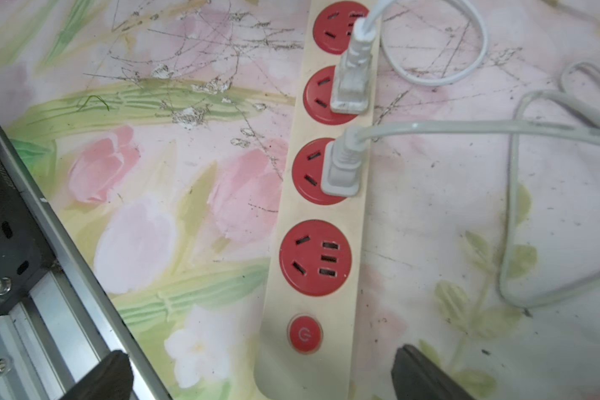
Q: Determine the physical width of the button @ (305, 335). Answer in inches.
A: 0.6
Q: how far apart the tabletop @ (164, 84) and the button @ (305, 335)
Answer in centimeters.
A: 20.7
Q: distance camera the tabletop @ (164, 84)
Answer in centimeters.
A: 23.6
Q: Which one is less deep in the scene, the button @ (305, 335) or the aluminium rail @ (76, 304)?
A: button
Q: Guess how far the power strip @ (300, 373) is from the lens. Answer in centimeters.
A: 13.7
